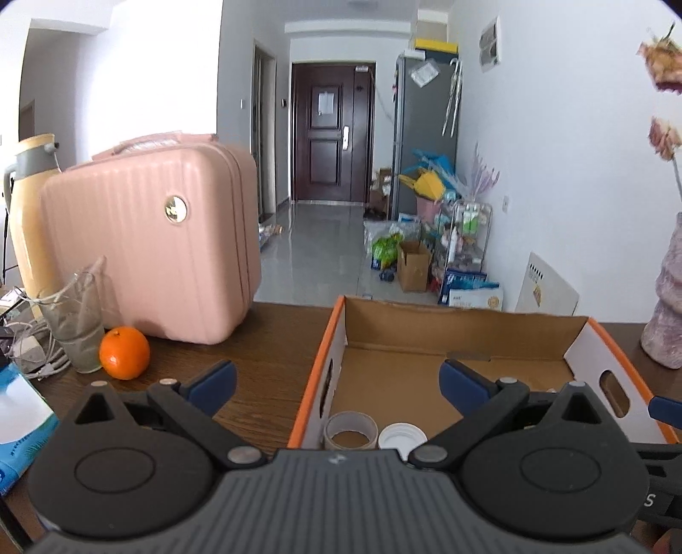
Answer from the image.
How much greater is the camera distance to the surface at 334,51 than to the surface at 273,18?
[A] 1.3ft
[B] 2.6ft
Answer: B
Please tell me the depth of the surface at 120,102 as seen from the camera.
[A] 19.8ft
[B] 6.8ft
[C] 11.6ft
Answer: B
How far do you reckon the desk near 264,341 is from the surface at 317,62?
[A] 4.8ft
[B] 2.7ft
[C] 15.0ft
[D] 8.4ft
Answer: C
Taking 1ft as the threshold, is the desk near 264,341 beyond it from the camera?
[A] No
[B] Yes
Answer: B
What's the 3D distance the surface at 120,102 to the surface at 487,198?
[A] 10.4ft
[B] 5.3ft
Answer: A
Please compute the straight-line distance between the surface at 334,51 and the surface at 245,154.
[A] 3.0ft
[B] 14.5ft
[C] 8.6ft
[D] 5.1ft
Answer: B
Using depth, how far is the surface at 273,18 from the surface at 94,396?
[A] 8.3ft
[B] 14.0ft
[C] 4.9ft
Answer: B
How far away from the viewer does the surface at 94,396 sit in feet?
Answer: 0.2ft.
